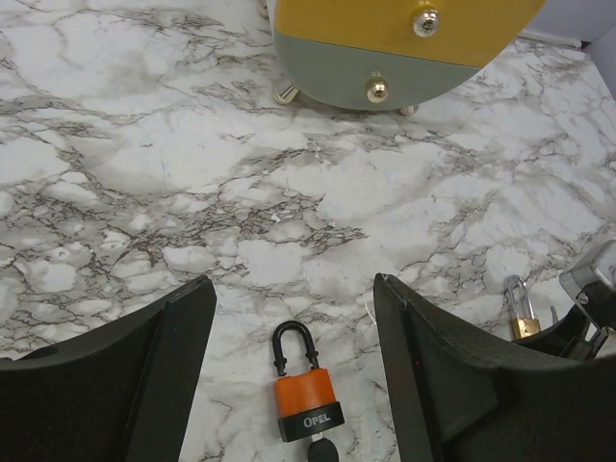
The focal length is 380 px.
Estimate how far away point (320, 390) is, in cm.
27.6
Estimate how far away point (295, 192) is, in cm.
35.8
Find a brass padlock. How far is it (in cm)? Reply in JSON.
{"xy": [525, 324], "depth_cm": 37.7}
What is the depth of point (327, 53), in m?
0.318
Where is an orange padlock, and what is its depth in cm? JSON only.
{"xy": [309, 408], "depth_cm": 26.7}
